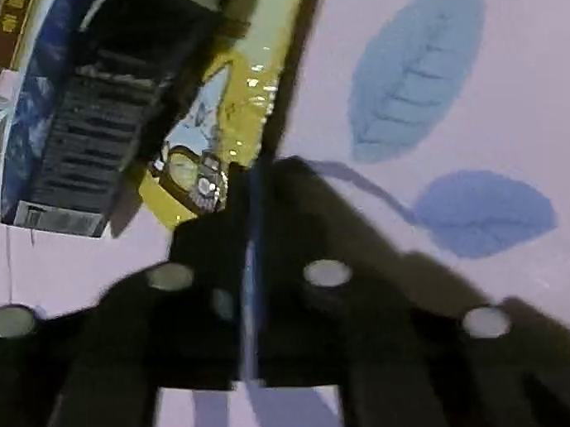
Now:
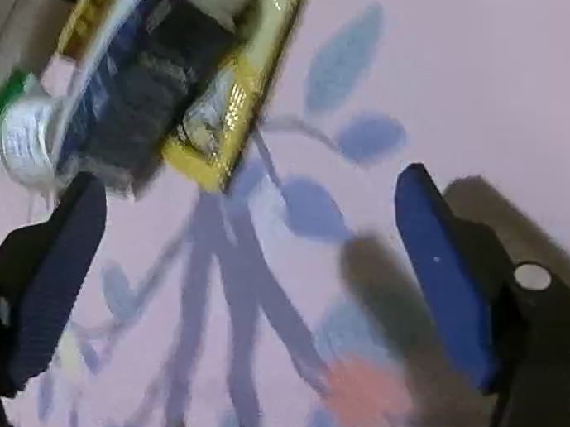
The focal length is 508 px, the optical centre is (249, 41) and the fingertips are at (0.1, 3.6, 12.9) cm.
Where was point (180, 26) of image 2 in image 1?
[134, 17]
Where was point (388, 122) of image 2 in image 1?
[517, 189]
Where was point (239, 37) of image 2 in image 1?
[228, 17]
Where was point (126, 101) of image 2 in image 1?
[71, 127]
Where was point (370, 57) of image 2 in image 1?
[463, 63]
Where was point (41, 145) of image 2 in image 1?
out of view
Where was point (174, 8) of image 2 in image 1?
out of view
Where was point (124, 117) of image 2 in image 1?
[74, 147]
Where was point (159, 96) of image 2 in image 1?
[117, 116]
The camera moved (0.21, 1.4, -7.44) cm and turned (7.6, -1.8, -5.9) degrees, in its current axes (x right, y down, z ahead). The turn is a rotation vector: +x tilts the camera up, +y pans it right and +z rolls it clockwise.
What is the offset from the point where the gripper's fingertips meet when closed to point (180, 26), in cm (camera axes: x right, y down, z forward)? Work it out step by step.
Same point in image 1: (134, 17)
Lens distortion: small
Without the rotation = (134, 17) rotated by (-7.6, 1.8, 5.9) degrees = (150, 73)
Parallax in y = 73 − 26 = 47 px
Pixels from centre = 73 − 41 = 32 px
Depth = (focal length × move down − pixels from centre × move ahead) / parallax = (508 × 1.4 − 32 × (-7.44)) / 47 = (711.2 − (-238.08)) / 47 = 949.28 / 47 = 20.2 cm
Right of the camera = (x − centre x) × depth / focal length = (180 − 249) × 20.2 / 508 = -2.7 cm
Down from the camera = (y − centre y) × depth / focal length = (26 − 41) × 20.2 / 508 = -0.6 cm
From the fingertips = (right, down, depth) − fingertips = (-2.7, -0.6, 20.2) − (0.1, 3.6, 12.9) = (-2.8, -4.2, 7.3) cm
If I closed now, would that point be between the fingertips? no
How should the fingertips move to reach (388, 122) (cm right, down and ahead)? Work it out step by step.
Same point in image 1: (517, 189)
Lens distortion: large, but it mostly cancels out here
Without the rotation = (517, 189) rotated by (-7.6, 1.8, 5.9) degrees = (531, 299)
Parallax in y = 299 − 122 = 177 px
Pixels from centre = 299 − 41 = 258 px
Depth = (focal length × move down − pixels from centre × move ahead) / parallax = (508 × 1.4 − 258 × (-7.44)) / 177 = (711.2 − (-1919.52)) / 177 = 2630.72 / 177 = 14.9 cm
Right of the camera ≈ 4.2 cm
Down from the camera ≈ 2.5 cm
From the fingertips = (right, down, depth) − fingertips = (4.2, 2.5, 14.9) − (0.1, 3.6, 12.9) = (4.1, -1.1, 2.0) cm
If I closed now, would that point be between the fingertips? no
